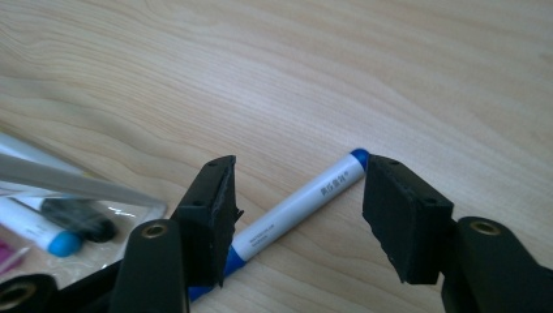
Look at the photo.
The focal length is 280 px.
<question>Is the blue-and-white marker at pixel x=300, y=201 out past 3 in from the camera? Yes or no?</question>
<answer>yes</answer>
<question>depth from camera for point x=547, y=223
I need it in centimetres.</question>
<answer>Point x=547, y=223 has a depth from the camera of 14.6 cm.</answer>
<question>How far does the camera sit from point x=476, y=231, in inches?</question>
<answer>Point x=476, y=231 lies at roughly 2.6 in from the camera.</answer>
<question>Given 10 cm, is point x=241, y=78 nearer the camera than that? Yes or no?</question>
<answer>no</answer>
